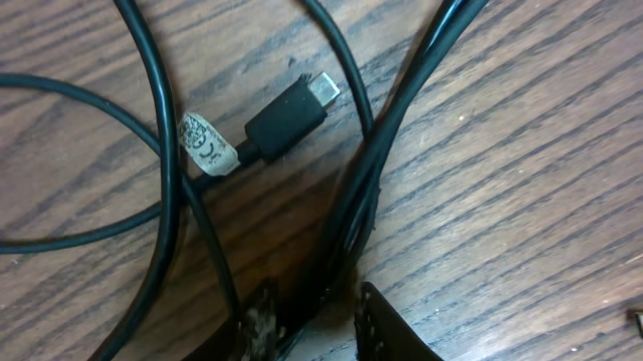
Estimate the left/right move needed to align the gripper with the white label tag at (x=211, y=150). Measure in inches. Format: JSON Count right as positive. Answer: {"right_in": -1.2}
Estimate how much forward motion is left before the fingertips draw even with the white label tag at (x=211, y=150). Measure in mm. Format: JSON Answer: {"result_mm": 18}
